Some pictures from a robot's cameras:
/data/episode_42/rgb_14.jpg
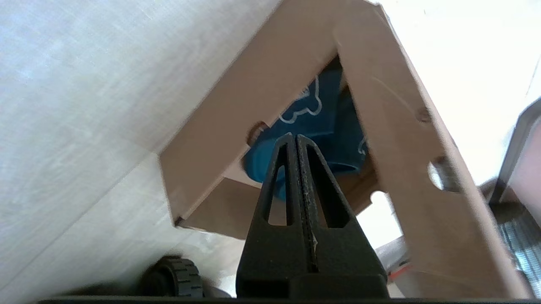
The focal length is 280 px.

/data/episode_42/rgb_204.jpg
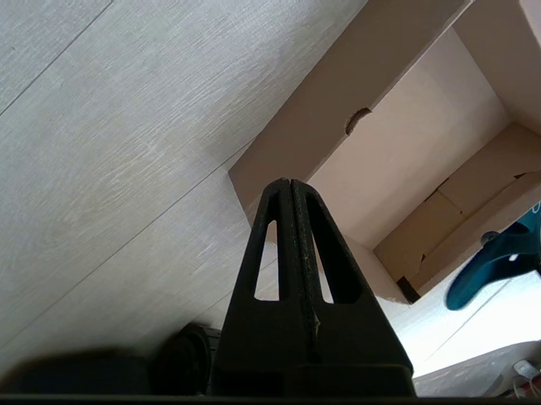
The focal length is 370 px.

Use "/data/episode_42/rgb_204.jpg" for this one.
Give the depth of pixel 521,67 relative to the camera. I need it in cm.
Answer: 38.2 cm.
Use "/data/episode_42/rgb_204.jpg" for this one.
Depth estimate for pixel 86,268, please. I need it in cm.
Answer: 45.6 cm.
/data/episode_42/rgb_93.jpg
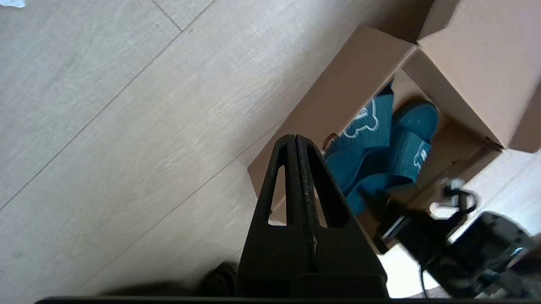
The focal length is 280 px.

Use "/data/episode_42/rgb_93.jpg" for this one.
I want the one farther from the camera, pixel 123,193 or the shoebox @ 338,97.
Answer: Pixel 123,193.
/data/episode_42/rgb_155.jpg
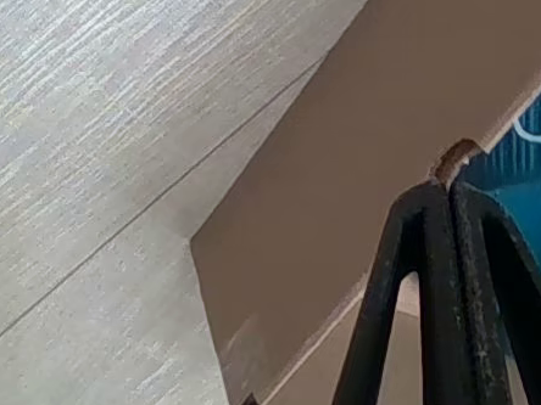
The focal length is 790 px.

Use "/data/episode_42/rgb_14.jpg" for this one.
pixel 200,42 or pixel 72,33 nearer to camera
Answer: Pixel 72,33.
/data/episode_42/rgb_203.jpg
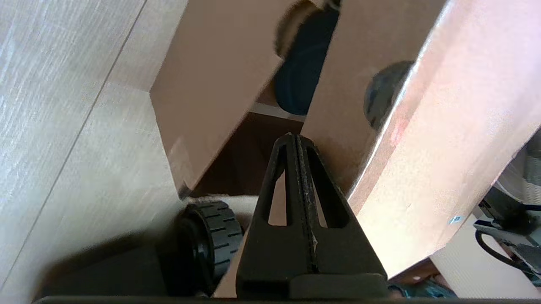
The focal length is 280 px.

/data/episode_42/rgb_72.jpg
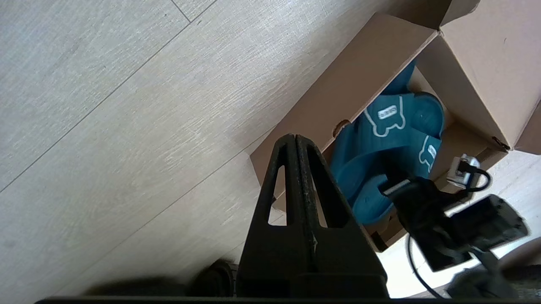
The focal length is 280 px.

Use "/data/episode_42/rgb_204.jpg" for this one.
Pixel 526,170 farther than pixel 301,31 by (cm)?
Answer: 11.4 cm.
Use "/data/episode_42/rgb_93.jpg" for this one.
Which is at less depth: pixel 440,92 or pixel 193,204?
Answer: Pixel 440,92.
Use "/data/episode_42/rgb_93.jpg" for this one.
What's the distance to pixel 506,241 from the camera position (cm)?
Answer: 32.7 cm.
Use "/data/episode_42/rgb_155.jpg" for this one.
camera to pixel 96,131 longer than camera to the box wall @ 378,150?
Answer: Yes.
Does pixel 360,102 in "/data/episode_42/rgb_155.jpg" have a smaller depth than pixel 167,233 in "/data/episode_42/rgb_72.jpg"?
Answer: Yes.
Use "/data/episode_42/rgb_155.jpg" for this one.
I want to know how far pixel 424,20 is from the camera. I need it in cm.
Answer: 30.3 cm.
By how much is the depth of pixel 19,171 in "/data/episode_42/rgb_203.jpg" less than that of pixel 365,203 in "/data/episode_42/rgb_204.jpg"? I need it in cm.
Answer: 26.7 cm.
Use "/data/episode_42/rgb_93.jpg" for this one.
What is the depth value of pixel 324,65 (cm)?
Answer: 40.6 cm.
